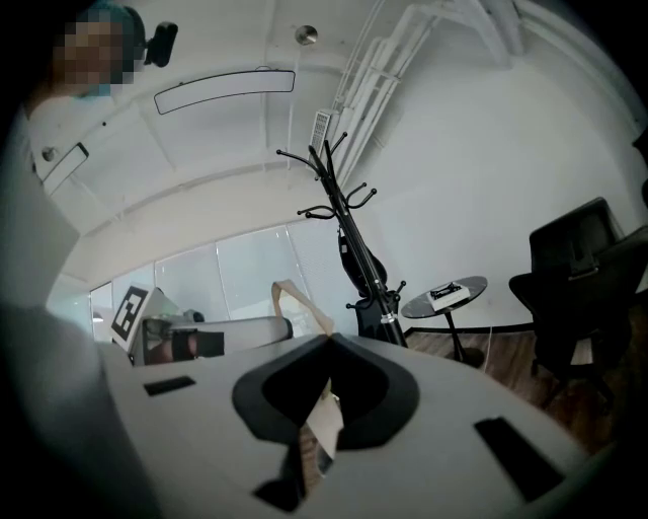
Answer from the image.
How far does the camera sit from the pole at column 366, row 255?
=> 476 mm.
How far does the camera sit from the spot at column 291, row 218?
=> 2312 mm.
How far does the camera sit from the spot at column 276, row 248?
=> 2115 mm.
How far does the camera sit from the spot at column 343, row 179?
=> 2376 mm.
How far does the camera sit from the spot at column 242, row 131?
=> 1621 mm.
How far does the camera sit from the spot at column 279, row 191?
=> 2402 mm.
